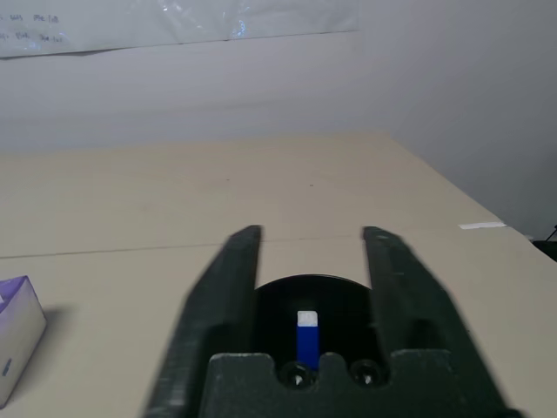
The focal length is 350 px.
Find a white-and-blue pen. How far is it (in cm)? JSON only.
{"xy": [305, 335], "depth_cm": 18.8}
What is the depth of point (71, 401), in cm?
26.9
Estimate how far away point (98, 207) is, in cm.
62.0
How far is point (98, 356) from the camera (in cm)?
30.7
